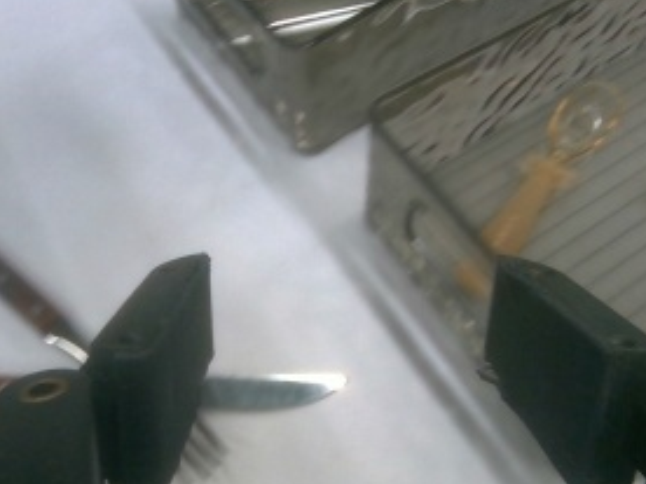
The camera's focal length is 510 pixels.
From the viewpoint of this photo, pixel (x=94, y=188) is 26.8 cm away.
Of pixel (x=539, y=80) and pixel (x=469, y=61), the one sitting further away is pixel (x=539, y=80).
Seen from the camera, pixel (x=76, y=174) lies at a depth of 27.2 cm.
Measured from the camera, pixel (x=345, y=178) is 26.6 cm away.
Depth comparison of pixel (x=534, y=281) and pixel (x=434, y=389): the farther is pixel (x=434, y=389).
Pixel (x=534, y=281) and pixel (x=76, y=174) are 25.7 cm apart.
